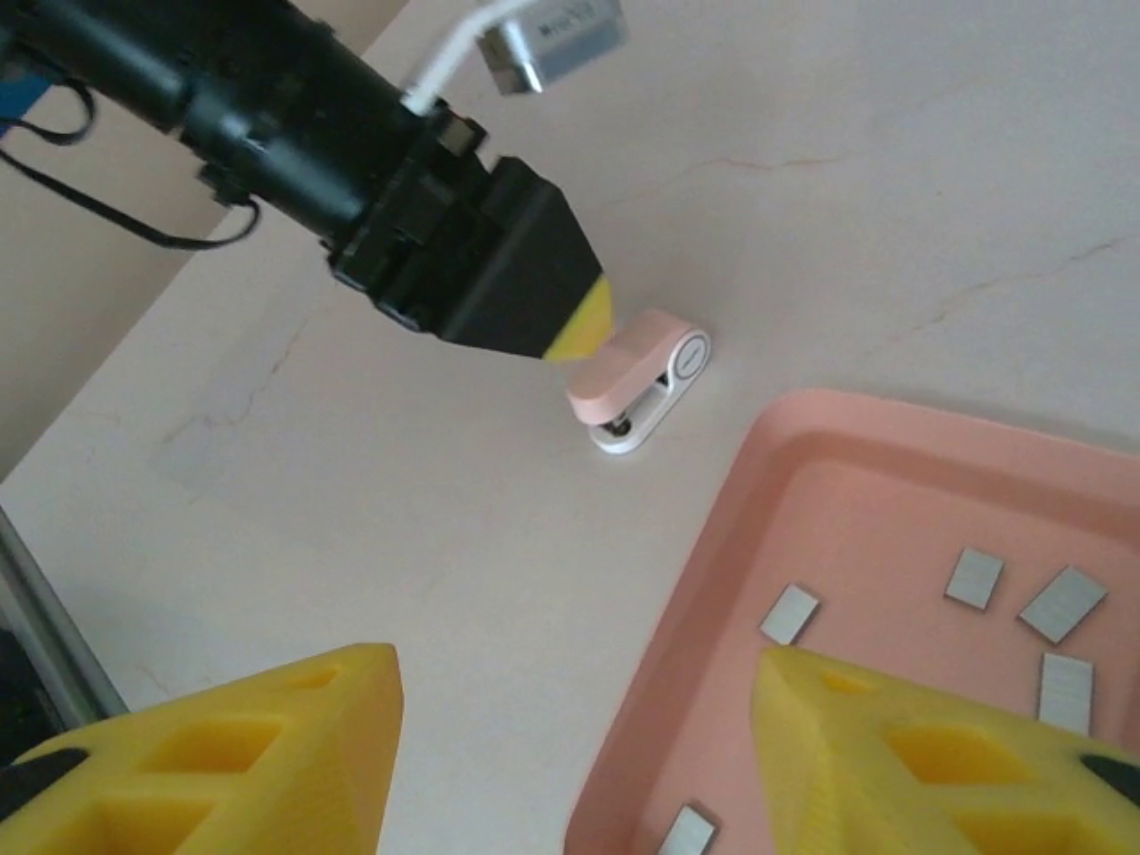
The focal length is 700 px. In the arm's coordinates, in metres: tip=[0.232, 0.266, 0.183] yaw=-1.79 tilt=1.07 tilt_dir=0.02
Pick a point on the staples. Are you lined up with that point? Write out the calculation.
Staples: pixel (791, 613)
Spot straight below the gripper: (781, 782)
Error right in the picture ≈ 0.012 m
Error up in the picture ≈ 0.053 m
Picture right, in the arm's axes = (cos(yaw), sin(yaw)) = (cos(-1.79), sin(-1.79)) = (-0.217, -0.976)
Picture up, in the arm's axes = (-sin(yaw), cos(yaw)) = (0.976, -0.217)
Move = error right × picture right + error up × picture up = 0.012 × (-0.217, -0.976) + 0.053 × (0.976, -0.217) = (0.049, -0.023) m
Target = tip + move = (0.232, 0.266) + (0.049, -0.023) = (0.281, 0.243) m
Length of the move = √(0.049² + (-0.023)²) = 0.054 m
Lined up (within 0.02 m)? 0.054 ≥ 0.02, so no
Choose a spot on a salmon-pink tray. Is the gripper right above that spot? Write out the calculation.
Salmon-pink tray: pixel (838, 517)
Spot straight below the gripper: (781, 782)
Error right in the picture ≈ 0.034 m
Error up in the picture ≈ 0.087 m
Picture right, in the arm's axes = (cos(yaw), sin(yaw)) = (cos(-1.79), sin(-1.79)) = (-0.217, -0.976)
Picture up, in the arm's axes = (-sin(yaw), cos(yaw)) = (0.976, -0.217)
Move = error right × picture right + error up × picture up = 0.034 × (-0.217, -0.976) + 0.087 × (0.976, -0.217) = (0.078, -0.052) m
Target = tip + move = (0.232, 0.266) + (0.078, -0.052) = (0.310, 0.214) m
Length of the move = √(0.078² + (-0.052)²) = 0.094 m
Lined up (within 0.02 m)? 0.094 ≥ 0.02, so no
